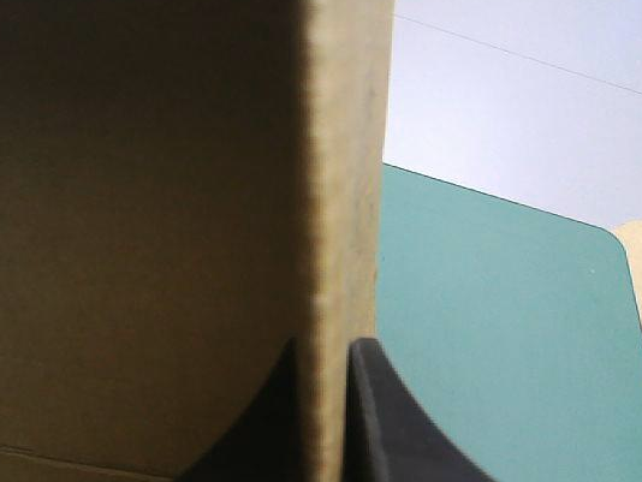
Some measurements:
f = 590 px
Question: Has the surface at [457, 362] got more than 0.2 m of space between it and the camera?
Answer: Yes.

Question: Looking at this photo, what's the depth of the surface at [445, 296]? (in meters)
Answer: Estimated at 0.616 m.

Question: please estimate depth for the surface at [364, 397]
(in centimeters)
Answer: Roughly 9.4 cm.

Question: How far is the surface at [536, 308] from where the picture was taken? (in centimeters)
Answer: Maybe 63.9 cm.

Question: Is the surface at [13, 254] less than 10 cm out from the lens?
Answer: No.

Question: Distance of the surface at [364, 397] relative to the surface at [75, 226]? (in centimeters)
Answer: Just about 12.9 cm.

